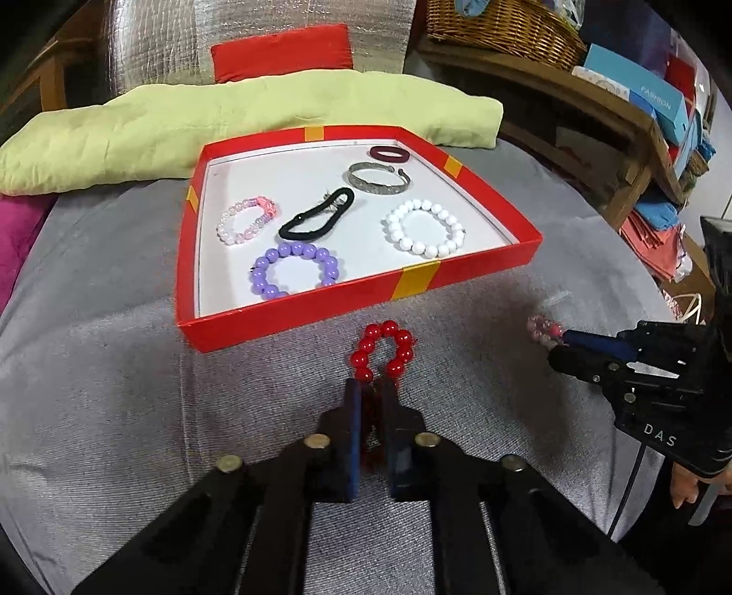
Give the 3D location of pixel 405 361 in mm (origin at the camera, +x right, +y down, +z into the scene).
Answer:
(21, 25, 145)

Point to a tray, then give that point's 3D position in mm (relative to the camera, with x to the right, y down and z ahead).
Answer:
(462, 274), at (66, -27, 181)

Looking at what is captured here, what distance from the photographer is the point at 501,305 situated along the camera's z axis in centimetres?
18.0

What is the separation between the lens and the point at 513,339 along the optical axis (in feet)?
0.537

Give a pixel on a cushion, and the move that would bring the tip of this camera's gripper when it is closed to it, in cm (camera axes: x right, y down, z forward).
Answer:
(182, 123), offset (-21.0, -25.5, 8.4)

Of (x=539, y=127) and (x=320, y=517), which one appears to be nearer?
(x=320, y=517)

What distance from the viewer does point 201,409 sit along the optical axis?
0.391 feet

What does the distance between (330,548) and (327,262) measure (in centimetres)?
16.0

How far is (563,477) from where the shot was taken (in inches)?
4.32

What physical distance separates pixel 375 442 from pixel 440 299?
99 millimetres

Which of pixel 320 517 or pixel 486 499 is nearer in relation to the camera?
pixel 486 499

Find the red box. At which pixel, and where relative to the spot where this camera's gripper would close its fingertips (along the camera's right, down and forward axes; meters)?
[320, 298], offset (-0.023, -0.043, 0.012)

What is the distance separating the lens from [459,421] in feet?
0.422

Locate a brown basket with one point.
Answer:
(498, 27)

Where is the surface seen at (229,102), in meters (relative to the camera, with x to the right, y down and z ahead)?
(-0.166, -0.260, 0.241)

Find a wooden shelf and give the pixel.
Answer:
(594, 105)

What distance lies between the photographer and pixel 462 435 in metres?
0.124

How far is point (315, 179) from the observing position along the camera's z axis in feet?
0.821

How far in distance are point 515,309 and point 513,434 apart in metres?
0.091

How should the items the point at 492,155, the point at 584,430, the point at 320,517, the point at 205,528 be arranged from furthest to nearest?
the point at 492,155 > the point at 584,430 > the point at 320,517 > the point at 205,528

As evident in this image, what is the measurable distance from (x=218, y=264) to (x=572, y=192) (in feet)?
1.951

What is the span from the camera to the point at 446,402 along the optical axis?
5.30 inches
